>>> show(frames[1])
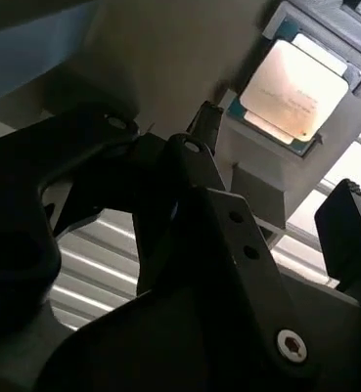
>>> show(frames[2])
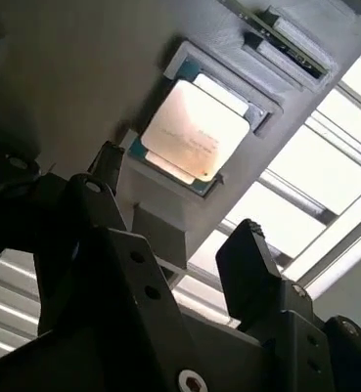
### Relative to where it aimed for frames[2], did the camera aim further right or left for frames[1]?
Left.

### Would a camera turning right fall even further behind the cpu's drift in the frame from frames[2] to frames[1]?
No.

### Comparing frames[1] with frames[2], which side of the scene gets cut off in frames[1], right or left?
Right.

